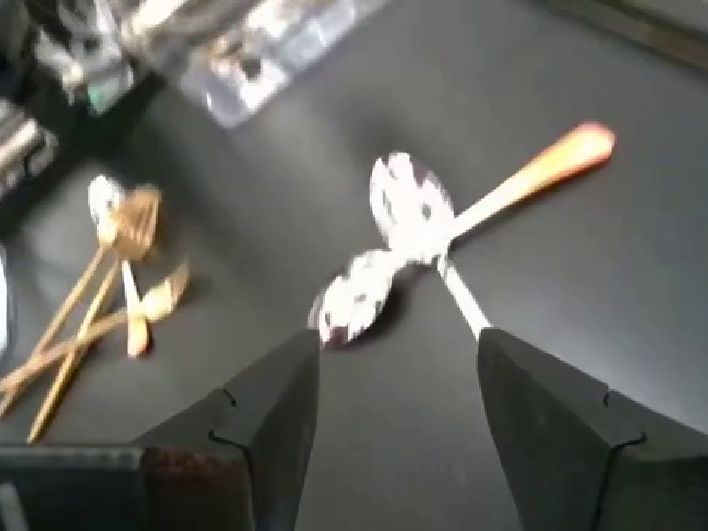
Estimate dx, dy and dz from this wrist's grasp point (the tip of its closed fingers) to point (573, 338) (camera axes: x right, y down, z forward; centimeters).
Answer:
(9.4, 1.6, 11.9)

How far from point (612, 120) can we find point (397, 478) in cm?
22.7

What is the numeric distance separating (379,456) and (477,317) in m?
0.09

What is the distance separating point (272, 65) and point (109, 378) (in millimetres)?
291

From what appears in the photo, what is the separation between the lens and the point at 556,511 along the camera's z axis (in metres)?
0.07

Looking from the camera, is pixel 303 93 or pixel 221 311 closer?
pixel 221 311

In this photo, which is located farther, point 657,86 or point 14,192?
point 14,192

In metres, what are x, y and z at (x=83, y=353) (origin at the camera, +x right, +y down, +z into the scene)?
(-0.209, 0.068, 0.366)

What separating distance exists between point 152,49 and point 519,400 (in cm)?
54.9

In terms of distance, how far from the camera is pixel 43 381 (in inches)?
14.62

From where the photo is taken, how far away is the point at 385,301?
0.911ft

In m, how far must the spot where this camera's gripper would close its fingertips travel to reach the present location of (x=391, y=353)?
0.16

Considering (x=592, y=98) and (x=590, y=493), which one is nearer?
(x=590, y=493)

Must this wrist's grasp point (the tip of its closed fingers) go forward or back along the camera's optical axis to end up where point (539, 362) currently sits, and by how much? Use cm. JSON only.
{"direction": "back", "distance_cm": 2.5}

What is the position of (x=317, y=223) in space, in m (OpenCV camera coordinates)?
(-0.025, -0.028, 0.326)

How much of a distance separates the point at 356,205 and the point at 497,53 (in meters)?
0.14

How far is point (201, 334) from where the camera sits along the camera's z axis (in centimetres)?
32.6

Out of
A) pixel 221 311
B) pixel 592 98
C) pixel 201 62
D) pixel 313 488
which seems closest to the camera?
pixel 313 488

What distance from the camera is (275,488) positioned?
0.07 m

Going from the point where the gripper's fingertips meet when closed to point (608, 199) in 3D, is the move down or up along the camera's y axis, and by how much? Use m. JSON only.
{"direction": "up", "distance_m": 0.054}

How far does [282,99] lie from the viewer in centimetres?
40.2

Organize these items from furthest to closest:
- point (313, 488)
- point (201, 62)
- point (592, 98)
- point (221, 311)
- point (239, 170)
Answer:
point (201, 62) → point (239, 170) → point (221, 311) → point (592, 98) → point (313, 488)

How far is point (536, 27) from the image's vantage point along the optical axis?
32.3 centimetres

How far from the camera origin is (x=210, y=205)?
1.251 ft

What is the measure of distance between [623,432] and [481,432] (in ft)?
0.58

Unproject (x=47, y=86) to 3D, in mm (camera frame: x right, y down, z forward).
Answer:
(-292, -171, 452)

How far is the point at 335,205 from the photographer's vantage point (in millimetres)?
327
